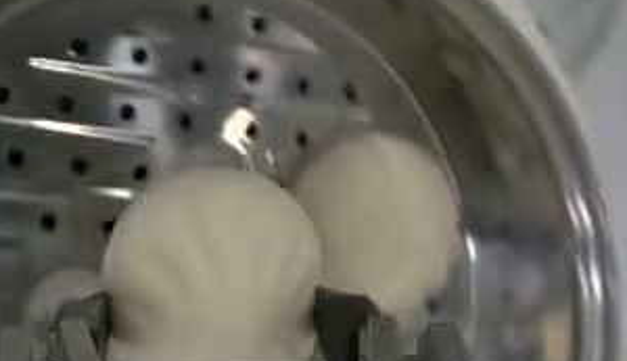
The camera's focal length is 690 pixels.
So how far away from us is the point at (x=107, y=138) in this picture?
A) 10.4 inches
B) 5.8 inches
A
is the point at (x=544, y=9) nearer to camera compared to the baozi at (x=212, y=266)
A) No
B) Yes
A
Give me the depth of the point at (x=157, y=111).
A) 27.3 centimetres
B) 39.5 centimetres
A
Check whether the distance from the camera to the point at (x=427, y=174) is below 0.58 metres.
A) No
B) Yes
B
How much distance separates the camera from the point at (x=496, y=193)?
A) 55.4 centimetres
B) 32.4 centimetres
B
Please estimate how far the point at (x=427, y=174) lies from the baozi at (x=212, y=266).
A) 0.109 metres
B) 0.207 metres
A
